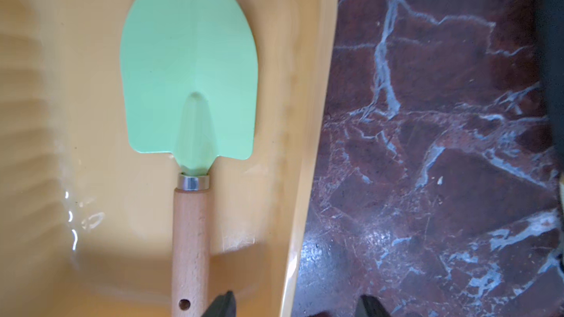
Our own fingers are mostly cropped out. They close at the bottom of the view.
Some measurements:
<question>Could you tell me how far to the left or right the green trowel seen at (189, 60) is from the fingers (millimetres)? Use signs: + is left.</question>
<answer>+59</answer>
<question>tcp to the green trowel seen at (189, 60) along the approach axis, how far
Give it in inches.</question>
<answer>3.5</answer>
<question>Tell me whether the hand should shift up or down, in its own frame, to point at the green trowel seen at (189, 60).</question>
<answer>up</answer>
